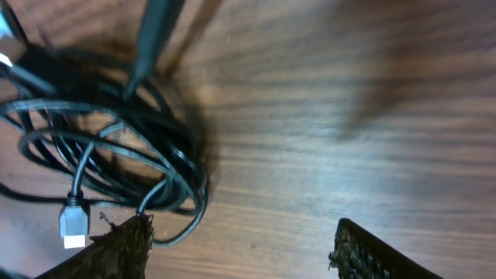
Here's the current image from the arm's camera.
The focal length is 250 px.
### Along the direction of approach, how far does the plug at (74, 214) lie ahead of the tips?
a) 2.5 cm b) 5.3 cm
b

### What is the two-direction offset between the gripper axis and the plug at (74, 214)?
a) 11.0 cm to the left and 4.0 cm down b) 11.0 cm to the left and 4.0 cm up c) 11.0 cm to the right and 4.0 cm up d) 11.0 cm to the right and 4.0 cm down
a

